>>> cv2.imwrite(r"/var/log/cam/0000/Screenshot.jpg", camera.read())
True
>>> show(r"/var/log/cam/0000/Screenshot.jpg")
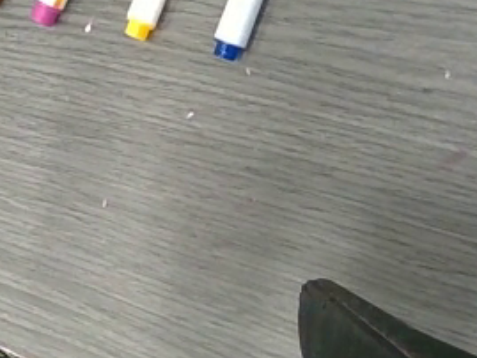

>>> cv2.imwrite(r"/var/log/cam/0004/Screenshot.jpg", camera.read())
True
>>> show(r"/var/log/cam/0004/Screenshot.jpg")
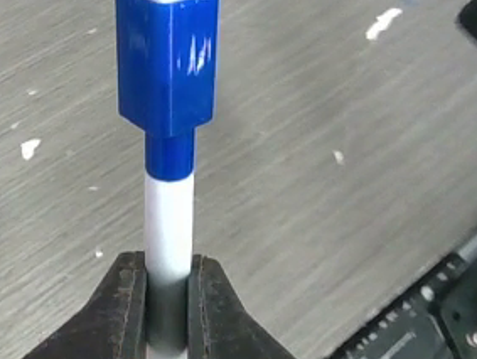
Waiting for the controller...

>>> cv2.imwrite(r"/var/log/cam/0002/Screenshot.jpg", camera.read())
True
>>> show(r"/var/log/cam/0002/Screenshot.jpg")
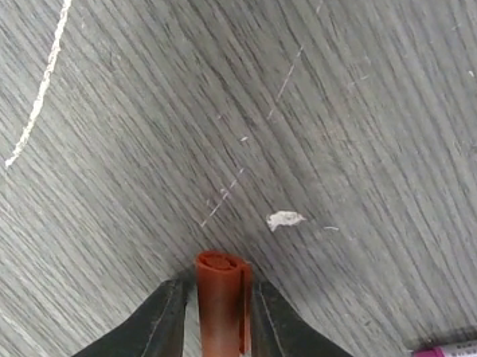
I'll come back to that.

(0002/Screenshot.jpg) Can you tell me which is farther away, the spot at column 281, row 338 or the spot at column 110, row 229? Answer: the spot at column 110, row 229
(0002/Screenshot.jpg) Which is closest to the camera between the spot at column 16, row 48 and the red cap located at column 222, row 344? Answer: the spot at column 16, row 48
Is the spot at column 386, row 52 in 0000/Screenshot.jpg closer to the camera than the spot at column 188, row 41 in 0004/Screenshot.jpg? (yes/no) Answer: no
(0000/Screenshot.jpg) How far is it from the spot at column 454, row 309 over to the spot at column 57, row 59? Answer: 15.2 cm
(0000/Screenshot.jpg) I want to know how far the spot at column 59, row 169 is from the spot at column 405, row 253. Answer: 12.1 cm
